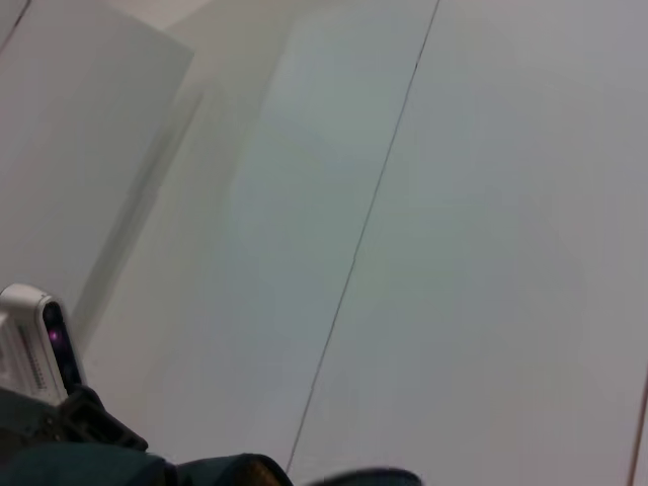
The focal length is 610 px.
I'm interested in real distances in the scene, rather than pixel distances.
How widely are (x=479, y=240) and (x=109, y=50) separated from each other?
3.904ft

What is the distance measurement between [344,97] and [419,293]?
1.327 feet

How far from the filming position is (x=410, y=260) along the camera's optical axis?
729 millimetres

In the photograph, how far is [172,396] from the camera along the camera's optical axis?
0.969 meters

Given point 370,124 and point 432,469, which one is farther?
point 370,124

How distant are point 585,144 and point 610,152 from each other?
2.9 cm

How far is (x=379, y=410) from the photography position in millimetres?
672

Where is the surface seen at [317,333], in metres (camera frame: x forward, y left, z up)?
(0.792, 0.018, -0.114)

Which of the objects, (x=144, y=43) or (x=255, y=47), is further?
(x=144, y=43)

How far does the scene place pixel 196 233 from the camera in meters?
1.157

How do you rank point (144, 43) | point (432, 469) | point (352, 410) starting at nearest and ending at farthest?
point (432, 469), point (352, 410), point (144, 43)

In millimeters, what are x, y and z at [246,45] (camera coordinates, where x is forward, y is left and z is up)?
(1378, 189, 449)

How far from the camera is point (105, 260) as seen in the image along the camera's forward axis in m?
1.418

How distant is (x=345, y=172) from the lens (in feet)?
2.922

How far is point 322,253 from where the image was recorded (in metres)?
0.852

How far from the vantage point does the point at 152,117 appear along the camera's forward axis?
152.5 centimetres

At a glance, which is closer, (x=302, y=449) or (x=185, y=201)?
(x=302, y=449)

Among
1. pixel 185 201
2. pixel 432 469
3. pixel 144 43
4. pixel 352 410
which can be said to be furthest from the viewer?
pixel 144 43

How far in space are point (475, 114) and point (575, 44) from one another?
132mm

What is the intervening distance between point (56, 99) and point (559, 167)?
48.16 inches

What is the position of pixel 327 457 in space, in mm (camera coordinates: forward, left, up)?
(698, 4, -240)

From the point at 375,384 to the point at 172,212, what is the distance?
0.744 m

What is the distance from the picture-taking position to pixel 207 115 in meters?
1.377
